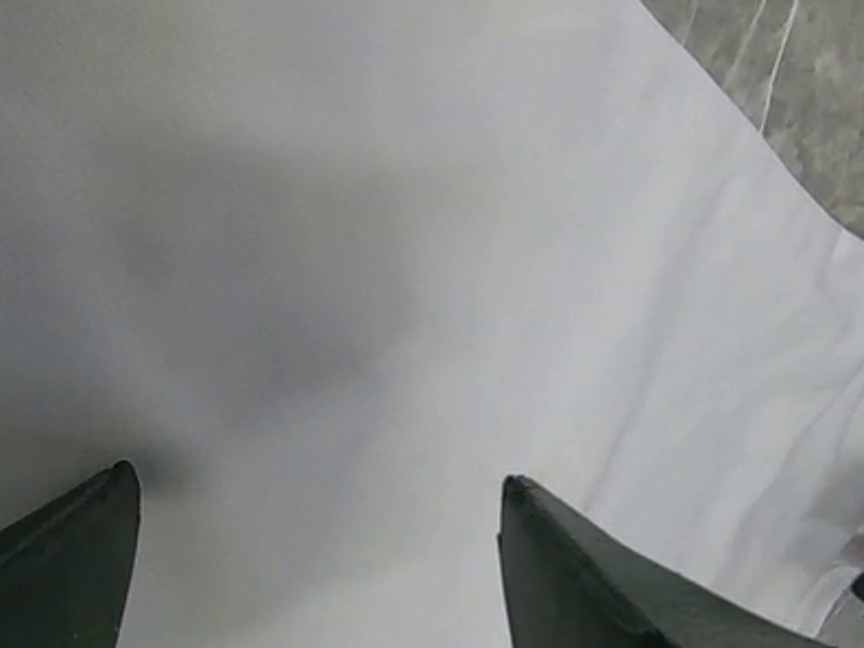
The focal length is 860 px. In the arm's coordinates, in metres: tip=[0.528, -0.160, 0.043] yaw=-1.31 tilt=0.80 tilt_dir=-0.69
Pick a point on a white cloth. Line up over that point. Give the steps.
White cloth: pixel (302, 182)
Going straight down, the gripper lands at: (241, 438)
Error right in the image ~ 0.013 m
Error up in the image ~ 0.048 m
Image right, in the arm's axes = (cos(yaw), sin(yaw)) = (cos(-1.31), sin(-1.31)) = (0.258, -0.966)
Image up, in the arm's axes = (-sin(yaw), cos(yaw)) = (0.966, 0.258)
Move = error right * image right + error up * image up = 0.013 * (0.258, -0.966) + 0.048 * (0.966, 0.258) = (0.050, 0.000) m
New position = tip + move = (0.528, -0.160) + (0.050, 0.000) = (0.578, -0.160) m
Distance to move = sqrt(0.050**2 + 0.000**2) = 0.050 m
Lined up before moving (within 0.02 m)? 0.050 >= 0.02, so no
